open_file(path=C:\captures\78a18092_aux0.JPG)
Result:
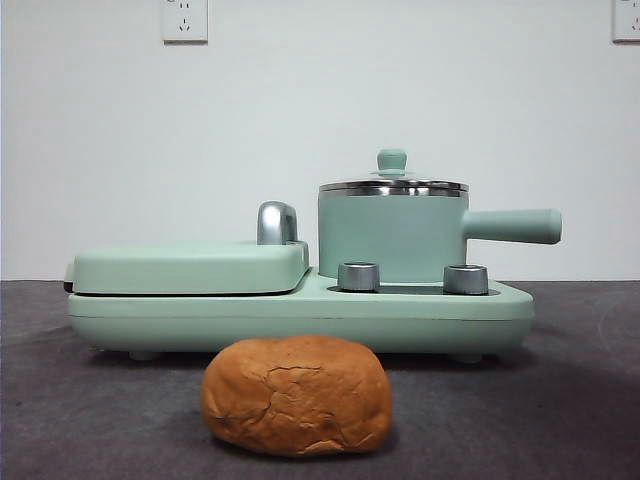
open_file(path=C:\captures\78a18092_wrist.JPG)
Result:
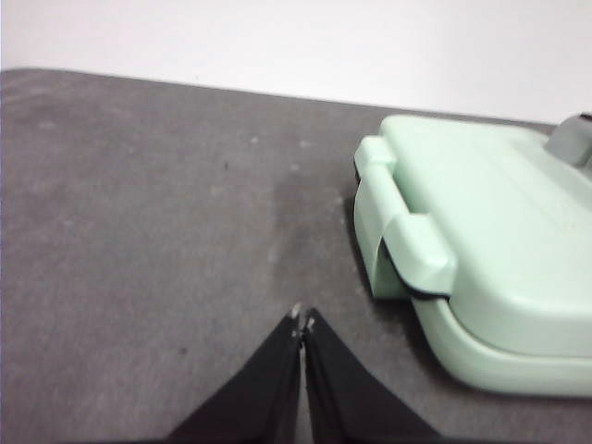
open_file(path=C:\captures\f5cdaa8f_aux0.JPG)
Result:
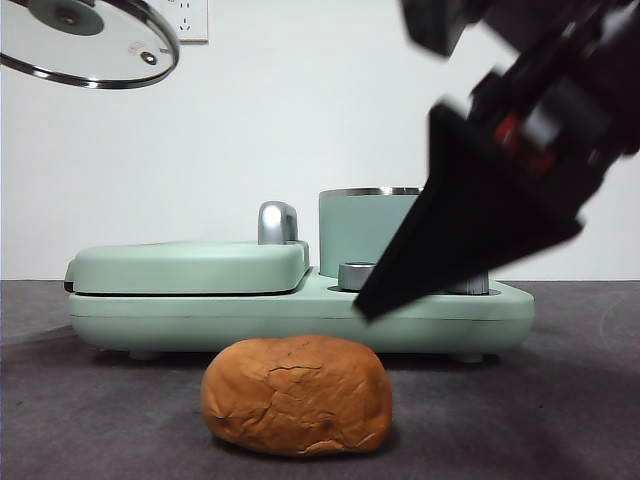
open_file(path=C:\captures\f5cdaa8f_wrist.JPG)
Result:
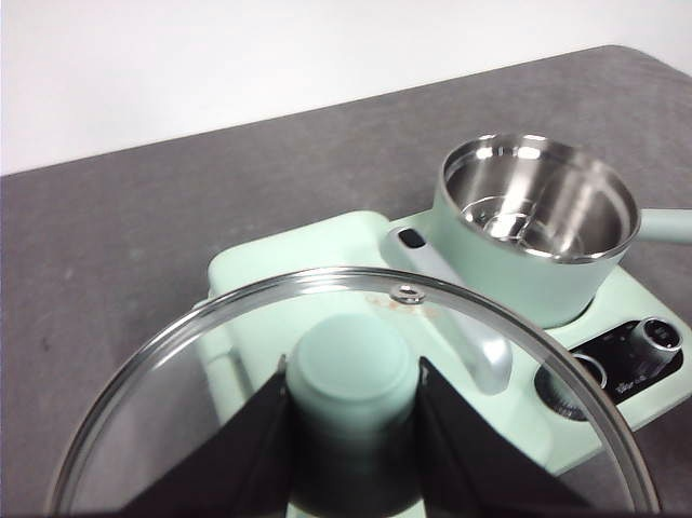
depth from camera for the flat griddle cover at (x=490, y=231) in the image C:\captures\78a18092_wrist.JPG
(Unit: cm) 23.6 centimetres
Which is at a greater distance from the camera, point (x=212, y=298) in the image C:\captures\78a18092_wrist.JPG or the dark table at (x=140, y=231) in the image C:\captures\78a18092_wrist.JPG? The dark table at (x=140, y=231) in the image C:\captures\78a18092_wrist.JPG
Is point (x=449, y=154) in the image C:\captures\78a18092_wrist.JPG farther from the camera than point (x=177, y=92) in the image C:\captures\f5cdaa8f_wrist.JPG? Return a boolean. False
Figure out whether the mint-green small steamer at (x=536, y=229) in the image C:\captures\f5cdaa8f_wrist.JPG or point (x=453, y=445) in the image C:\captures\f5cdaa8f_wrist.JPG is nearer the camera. Point (x=453, y=445) in the image C:\captures\f5cdaa8f_wrist.JPG
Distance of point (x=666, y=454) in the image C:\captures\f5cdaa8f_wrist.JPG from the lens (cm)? 39.6 centimetres
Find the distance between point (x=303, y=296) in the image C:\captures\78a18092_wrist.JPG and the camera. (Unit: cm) 30.0 centimetres
